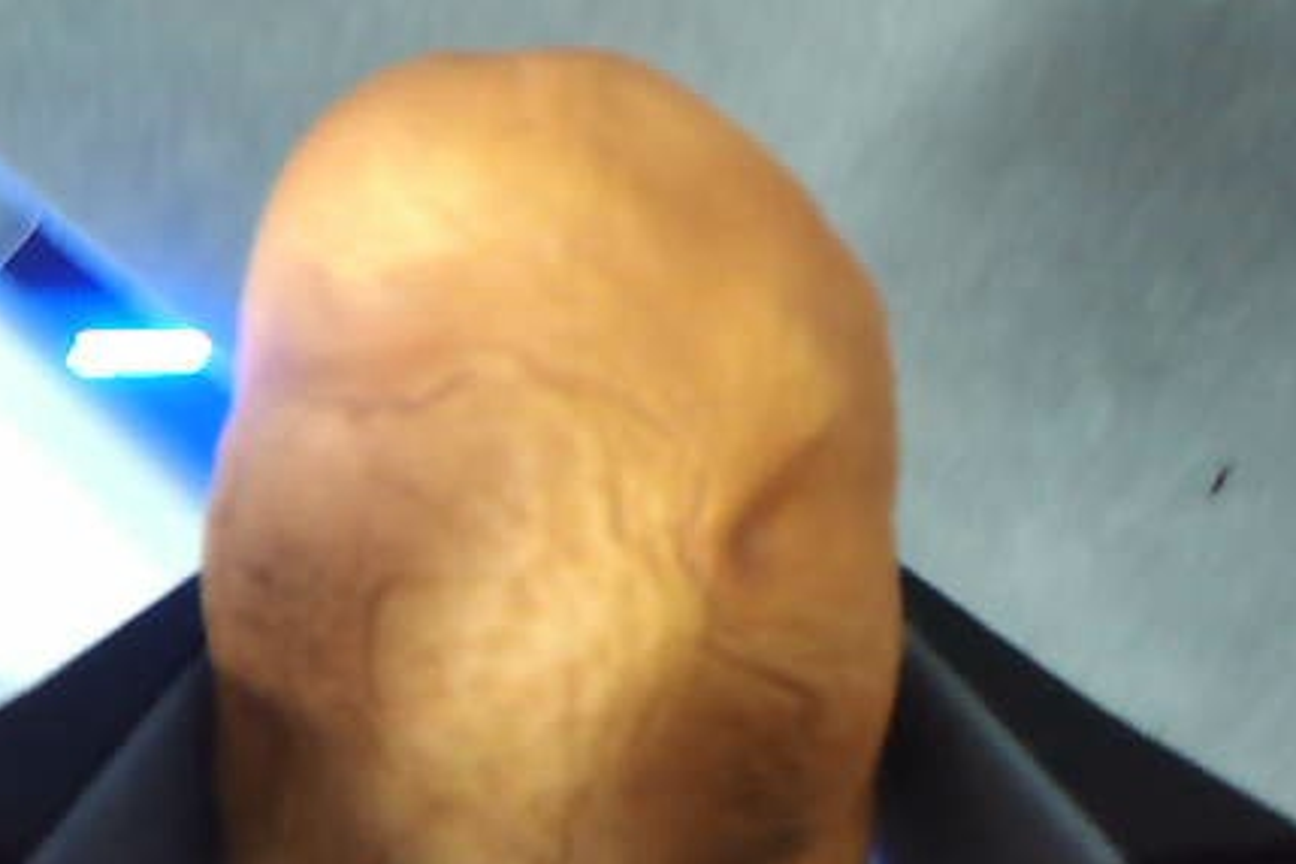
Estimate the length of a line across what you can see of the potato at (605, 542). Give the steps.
True size ≈ 5.0 cm
Opposite edges: (206, 542), (895, 542)
Size in the image = 895 - 206 = 689 px
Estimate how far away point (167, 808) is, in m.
0.097
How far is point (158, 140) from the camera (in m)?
0.312
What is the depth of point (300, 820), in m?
0.092
